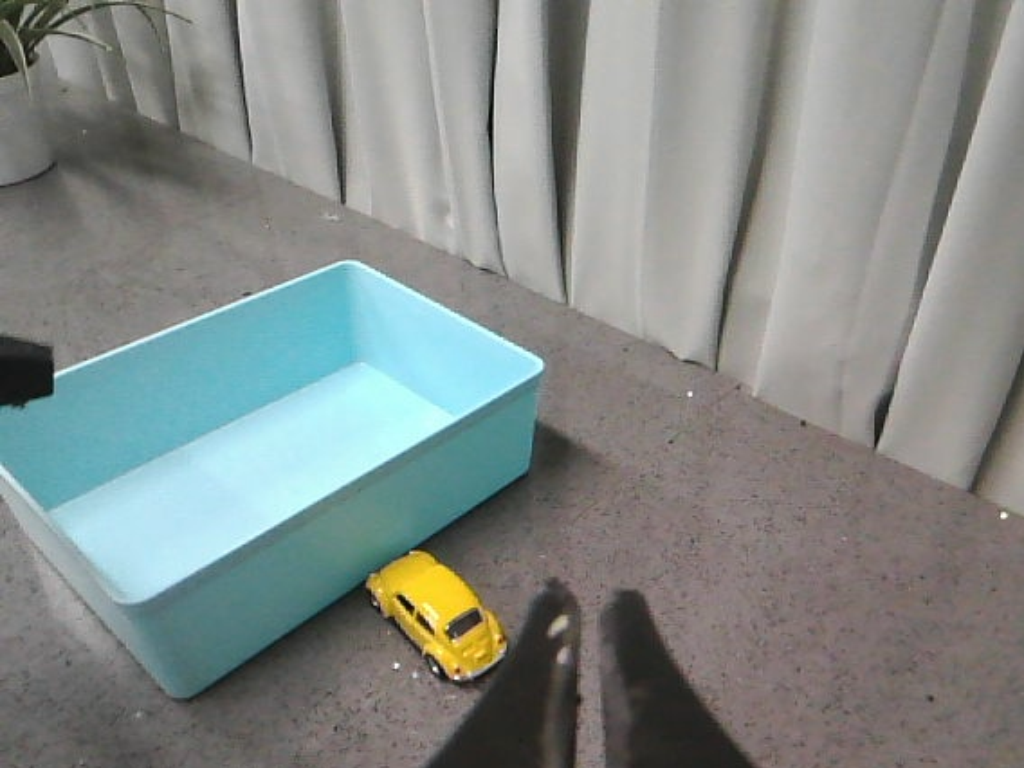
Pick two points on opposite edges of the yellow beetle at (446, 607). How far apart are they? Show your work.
Real size ≈ 4.7 cm
Edges: (410, 639), (469, 588)
Apparent size = √((469 - 410)² + (639 - 588)²) = 78 px
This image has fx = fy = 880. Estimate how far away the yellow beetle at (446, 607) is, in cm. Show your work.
Distance from the camera = focal length · real size / apparent size = 880 · 4.7 / 78 = 53.0 cm
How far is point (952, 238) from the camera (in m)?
0.603
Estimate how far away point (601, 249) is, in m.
0.848
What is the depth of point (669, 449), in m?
0.731
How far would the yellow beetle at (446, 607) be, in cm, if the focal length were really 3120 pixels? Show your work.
Distance from the camera = focal length · real size / apparent size = 3120 · 4.7 / 78 = 188.0 cm
